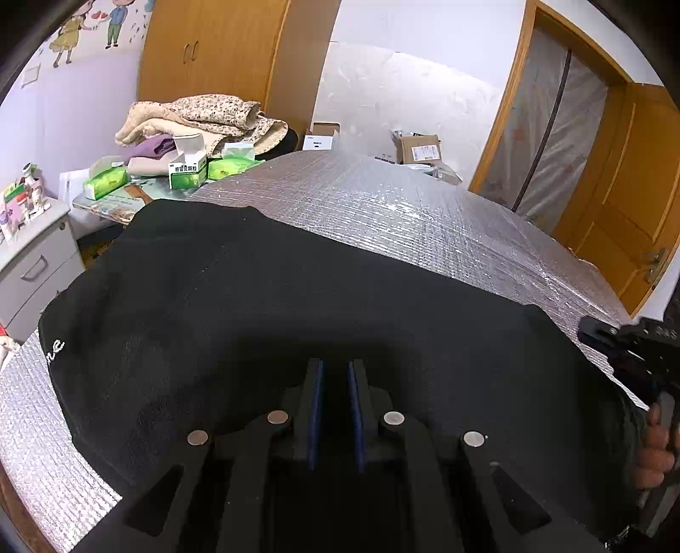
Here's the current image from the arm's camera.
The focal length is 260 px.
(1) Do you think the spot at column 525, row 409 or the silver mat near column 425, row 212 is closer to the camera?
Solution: spot at column 525, row 409
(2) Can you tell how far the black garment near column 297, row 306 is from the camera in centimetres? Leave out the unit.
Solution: 14
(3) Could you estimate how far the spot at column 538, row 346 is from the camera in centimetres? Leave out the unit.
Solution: 15
